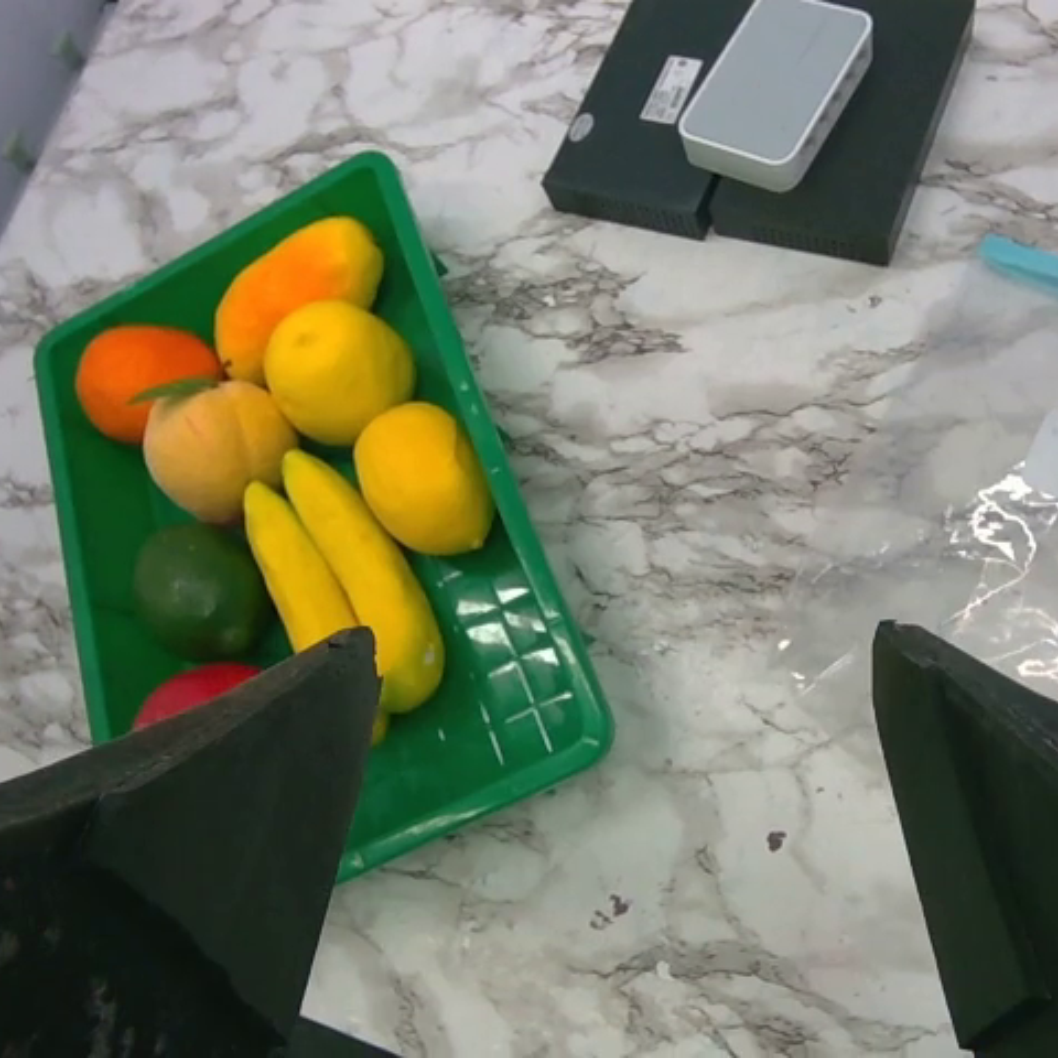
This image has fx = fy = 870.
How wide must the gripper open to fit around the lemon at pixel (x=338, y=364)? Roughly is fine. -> 7 centimeters
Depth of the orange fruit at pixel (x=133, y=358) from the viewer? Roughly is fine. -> 47 centimeters
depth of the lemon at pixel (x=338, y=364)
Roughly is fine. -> 44 centimeters
